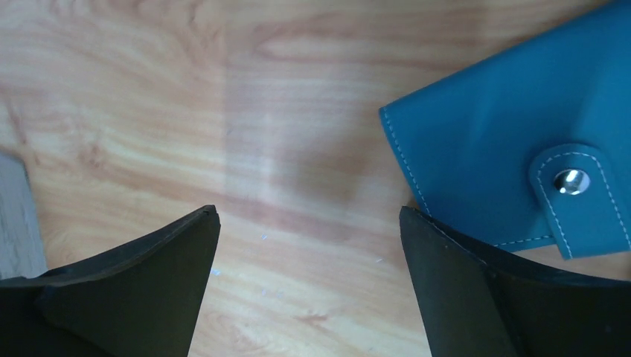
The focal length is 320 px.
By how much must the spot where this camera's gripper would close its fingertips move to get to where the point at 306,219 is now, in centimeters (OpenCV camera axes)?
(0.3, 0.5, 2.7)

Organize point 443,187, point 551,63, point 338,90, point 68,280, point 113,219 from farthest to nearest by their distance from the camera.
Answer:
point 113,219, point 338,90, point 443,187, point 551,63, point 68,280

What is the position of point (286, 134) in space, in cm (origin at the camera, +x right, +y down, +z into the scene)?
(-1.4, -2.2, 16.6)

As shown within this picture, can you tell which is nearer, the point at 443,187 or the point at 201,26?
the point at 443,187

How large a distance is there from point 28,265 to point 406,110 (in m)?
0.36

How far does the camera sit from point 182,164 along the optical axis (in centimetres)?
20.1

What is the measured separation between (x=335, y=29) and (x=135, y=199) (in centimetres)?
18.3

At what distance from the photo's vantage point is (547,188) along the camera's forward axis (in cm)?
11.2

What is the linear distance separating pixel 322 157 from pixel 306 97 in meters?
0.03

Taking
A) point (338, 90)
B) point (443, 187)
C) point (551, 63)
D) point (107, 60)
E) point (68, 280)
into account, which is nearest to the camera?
point (68, 280)

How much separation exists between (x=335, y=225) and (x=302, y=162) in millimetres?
38

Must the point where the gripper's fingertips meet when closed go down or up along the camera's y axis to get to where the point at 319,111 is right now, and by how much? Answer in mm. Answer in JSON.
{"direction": "up", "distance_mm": 50}

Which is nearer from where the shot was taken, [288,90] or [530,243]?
[530,243]

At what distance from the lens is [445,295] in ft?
0.35

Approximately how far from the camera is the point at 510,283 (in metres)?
0.07

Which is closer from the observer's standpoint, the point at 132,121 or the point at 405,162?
the point at 405,162

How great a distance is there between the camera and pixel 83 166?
0.24 meters

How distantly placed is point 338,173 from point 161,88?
119 millimetres

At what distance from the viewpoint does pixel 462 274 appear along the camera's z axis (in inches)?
3.67

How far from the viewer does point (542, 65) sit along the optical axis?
4.14 inches

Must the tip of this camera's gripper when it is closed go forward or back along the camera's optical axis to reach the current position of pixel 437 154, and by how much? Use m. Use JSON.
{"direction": "back", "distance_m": 0.023}

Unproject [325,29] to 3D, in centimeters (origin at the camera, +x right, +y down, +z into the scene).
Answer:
(0.6, -6.7, 14.4)

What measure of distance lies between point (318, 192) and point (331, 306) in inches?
2.77

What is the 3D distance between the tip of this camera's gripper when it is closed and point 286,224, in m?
0.04

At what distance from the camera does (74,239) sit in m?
0.28

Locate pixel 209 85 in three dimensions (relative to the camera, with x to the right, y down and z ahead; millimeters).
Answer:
(-57, -51, 176)

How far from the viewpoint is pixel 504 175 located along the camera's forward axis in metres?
0.12
